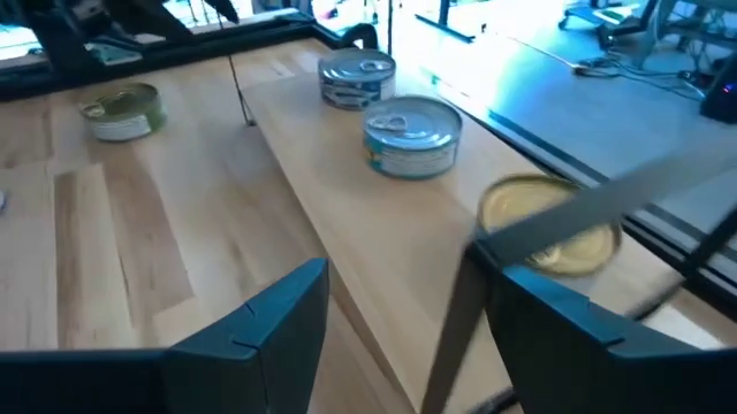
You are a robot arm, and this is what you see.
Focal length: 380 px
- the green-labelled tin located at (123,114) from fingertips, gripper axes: Left 297 mm, up 7 mm, forward 334 mm.
